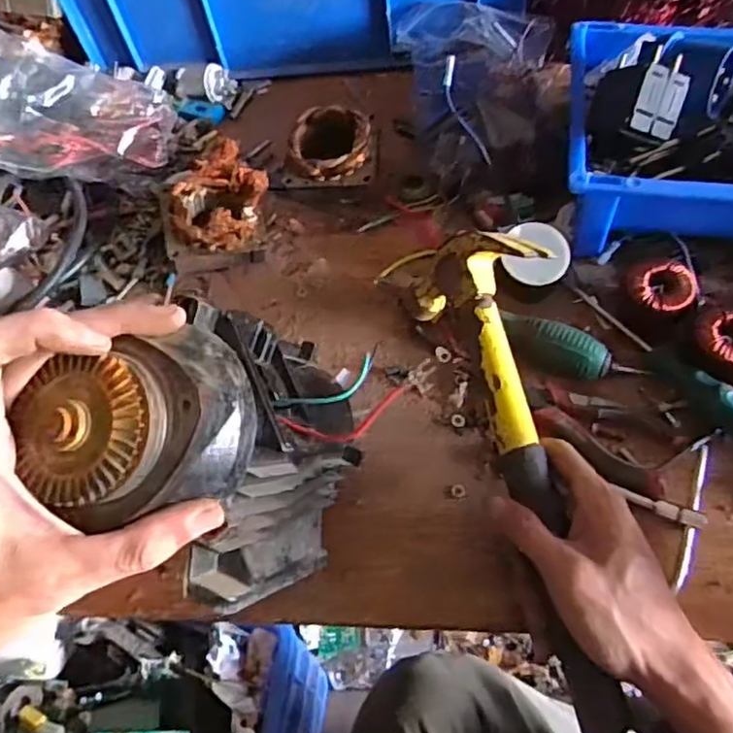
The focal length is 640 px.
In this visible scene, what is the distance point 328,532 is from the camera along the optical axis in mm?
441

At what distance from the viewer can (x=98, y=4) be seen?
0.624 metres

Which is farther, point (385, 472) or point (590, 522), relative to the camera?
point (385, 472)

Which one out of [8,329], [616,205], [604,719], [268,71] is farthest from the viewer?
[268,71]

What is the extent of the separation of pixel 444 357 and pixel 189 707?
0.466m

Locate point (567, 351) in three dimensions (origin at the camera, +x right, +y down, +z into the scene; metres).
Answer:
(0.144, -0.011, 0.450)

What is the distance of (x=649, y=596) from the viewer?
33.8 cm

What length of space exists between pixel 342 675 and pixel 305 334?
732 mm

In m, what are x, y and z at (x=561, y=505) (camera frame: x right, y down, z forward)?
(0.113, 0.079, 0.369)

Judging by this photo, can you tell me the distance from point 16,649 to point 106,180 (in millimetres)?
501

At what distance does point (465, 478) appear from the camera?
1.446 feet

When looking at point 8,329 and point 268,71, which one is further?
point 268,71

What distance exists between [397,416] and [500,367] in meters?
0.097

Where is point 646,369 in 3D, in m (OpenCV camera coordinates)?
(0.206, 0.002, 0.462)

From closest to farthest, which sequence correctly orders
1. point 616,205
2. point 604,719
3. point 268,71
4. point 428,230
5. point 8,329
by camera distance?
point 8,329 → point 604,719 → point 616,205 → point 428,230 → point 268,71

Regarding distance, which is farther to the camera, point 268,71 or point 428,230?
point 268,71

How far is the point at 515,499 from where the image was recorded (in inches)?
15.19

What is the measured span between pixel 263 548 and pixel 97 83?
0.530m

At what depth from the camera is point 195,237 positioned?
0.516 meters

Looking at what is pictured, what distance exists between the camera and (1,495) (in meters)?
0.245

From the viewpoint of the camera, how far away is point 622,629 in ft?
1.074

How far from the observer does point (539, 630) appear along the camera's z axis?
14.50 inches

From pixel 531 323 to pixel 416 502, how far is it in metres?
0.152
